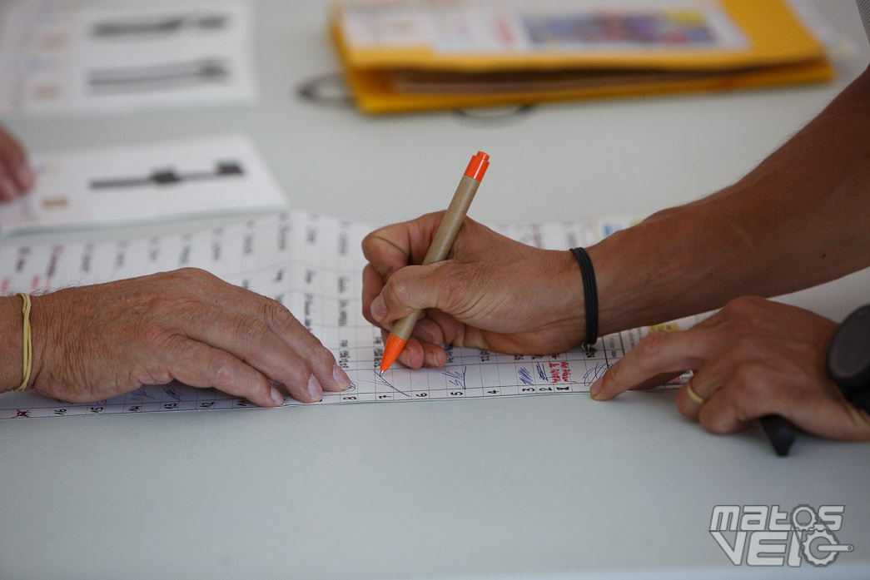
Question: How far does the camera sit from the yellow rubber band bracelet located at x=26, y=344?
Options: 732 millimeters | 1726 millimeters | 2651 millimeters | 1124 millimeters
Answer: 732 millimeters

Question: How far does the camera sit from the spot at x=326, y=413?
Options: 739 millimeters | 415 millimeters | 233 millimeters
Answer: 739 millimeters

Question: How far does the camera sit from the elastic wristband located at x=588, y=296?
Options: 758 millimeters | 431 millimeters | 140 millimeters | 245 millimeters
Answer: 758 millimeters

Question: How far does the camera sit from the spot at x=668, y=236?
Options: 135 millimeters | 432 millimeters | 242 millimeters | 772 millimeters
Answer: 772 millimeters

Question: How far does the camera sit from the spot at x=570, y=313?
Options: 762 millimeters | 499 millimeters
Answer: 762 millimeters

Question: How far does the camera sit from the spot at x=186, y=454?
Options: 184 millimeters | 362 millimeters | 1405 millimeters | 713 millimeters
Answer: 713 millimeters

